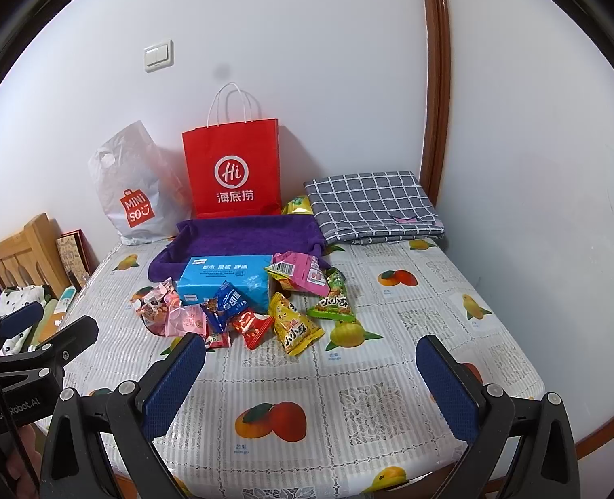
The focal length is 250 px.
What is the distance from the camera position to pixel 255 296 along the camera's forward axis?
0.366 meters

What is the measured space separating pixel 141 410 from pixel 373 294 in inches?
15.92

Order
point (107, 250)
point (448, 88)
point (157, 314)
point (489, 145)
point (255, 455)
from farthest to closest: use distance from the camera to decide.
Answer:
point (107, 250) → point (448, 88) → point (489, 145) → point (157, 314) → point (255, 455)

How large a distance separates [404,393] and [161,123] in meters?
0.818

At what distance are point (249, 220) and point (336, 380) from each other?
1.460 feet

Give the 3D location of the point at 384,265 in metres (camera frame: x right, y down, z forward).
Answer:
(0.158, 0.031, 0.493)

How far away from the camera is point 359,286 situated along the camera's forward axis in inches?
17.28

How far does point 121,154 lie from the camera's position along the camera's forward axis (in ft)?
1.390

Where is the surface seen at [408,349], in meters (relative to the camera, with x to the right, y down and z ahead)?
(0.145, 0.142, 0.315)

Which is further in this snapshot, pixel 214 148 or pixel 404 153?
pixel 404 153

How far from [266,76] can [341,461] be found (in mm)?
780

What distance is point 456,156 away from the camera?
59.5cm

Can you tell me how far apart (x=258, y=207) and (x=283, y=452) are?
0.534m

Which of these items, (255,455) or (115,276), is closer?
(255,455)

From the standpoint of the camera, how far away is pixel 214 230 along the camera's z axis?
1.996 ft

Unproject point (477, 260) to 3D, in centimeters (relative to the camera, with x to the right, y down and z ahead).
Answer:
(46.2, 2.2, 56.5)

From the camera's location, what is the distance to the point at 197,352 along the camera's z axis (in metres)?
0.097

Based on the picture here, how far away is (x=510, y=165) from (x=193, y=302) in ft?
2.323

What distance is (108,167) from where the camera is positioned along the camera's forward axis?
431 mm

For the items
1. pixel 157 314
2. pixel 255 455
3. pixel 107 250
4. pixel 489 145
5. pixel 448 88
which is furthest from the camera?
pixel 107 250

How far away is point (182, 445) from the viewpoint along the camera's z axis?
0.633ft

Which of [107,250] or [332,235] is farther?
[107,250]

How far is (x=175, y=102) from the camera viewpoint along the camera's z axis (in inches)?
20.95
